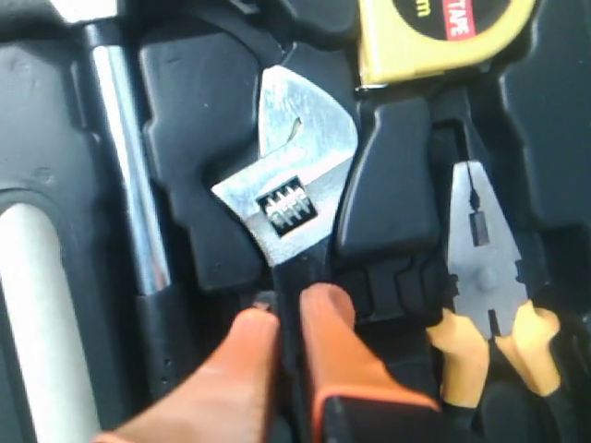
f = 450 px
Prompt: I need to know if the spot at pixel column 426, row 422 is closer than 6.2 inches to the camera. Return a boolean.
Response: true

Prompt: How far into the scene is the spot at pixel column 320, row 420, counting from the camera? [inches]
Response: 2.5

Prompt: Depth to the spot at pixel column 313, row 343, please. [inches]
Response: 3.5

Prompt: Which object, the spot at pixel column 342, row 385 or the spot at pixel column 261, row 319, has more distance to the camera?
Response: spot at pixel column 261, row 319

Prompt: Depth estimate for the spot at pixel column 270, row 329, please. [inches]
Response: 3.7

